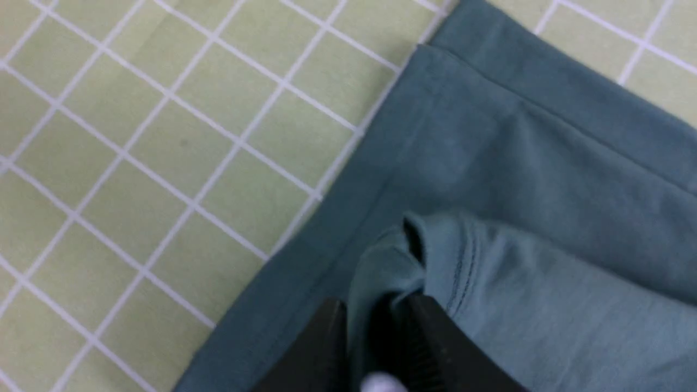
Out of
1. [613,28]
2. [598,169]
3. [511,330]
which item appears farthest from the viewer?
[613,28]

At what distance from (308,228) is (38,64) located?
0.597ft

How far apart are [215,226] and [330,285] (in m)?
0.066

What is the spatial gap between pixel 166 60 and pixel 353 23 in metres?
0.104

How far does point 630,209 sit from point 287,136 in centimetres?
16.4

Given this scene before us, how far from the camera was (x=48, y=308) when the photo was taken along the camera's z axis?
0.791 ft

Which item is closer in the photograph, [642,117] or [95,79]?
[642,117]

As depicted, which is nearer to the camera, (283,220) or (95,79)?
(283,220)

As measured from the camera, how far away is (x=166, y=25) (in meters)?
0.275

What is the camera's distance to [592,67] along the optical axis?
24.8cm

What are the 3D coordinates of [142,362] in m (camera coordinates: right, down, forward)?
(-0.100, 0.073, 0.231)

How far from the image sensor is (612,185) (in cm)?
22.3

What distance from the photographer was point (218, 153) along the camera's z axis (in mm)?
254

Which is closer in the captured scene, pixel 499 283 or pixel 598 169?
pixel 499 283

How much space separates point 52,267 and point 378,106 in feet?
0.597

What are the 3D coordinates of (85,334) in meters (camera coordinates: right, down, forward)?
(-0.130, 0.061, 0.236)

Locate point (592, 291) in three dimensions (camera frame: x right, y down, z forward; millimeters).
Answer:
(94, 35, 200)

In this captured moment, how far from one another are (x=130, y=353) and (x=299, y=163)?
4.73 inches

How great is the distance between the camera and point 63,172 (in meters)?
0.258

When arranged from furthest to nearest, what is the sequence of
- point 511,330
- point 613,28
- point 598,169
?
1. point 613,28
2. point 598,169
3. point 511,330

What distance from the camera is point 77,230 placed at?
0.820 feet

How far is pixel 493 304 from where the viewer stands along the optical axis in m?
0.200

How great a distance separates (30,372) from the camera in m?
0.234
